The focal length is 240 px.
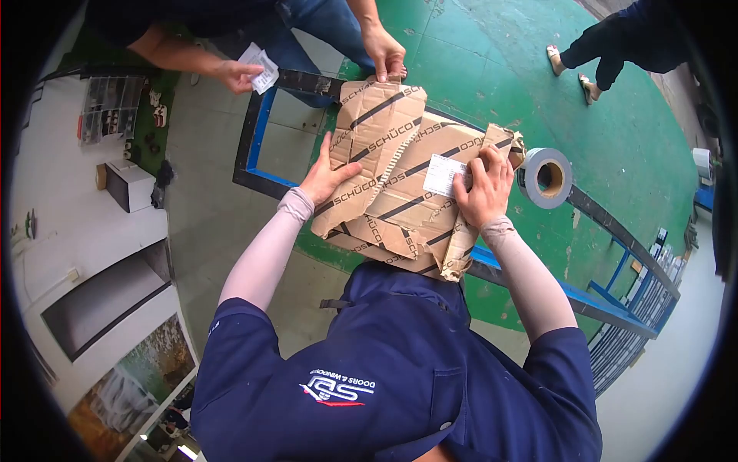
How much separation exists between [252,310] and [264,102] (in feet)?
1.759

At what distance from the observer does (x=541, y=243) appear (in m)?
1.242

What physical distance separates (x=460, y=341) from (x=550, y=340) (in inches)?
5.48

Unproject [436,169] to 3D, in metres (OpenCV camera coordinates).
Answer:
(0.126, -0.106, 0.446)

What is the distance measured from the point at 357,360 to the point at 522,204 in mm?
1380

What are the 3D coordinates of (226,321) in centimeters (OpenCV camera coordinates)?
(-19.6, 13.2, 25.4)

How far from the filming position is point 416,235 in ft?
1.574

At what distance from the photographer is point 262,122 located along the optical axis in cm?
57.2

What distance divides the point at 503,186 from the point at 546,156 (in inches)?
6.46

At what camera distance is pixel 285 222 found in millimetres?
389

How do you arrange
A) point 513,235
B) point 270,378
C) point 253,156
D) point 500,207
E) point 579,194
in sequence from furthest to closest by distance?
point 253,156 → point 579,194 → point 500,207 → point 513,235 → point 270,378

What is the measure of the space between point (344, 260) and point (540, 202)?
51.37 inches

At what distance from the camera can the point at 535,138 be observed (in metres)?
1.090

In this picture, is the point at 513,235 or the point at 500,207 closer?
the point at 513,235

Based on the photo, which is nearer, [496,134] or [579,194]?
[496,134]

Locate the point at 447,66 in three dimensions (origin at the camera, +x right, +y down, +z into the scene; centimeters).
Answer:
(42.3, -87.4, 105.9)

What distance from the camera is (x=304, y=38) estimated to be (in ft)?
3.342

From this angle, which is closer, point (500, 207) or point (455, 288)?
point (500, 207)

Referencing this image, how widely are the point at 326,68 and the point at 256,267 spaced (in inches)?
50.35

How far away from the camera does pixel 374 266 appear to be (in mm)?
596

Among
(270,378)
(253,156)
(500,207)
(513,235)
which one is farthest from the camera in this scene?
(253,156)

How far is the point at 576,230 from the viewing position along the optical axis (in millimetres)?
1149

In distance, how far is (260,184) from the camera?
0.603 metres
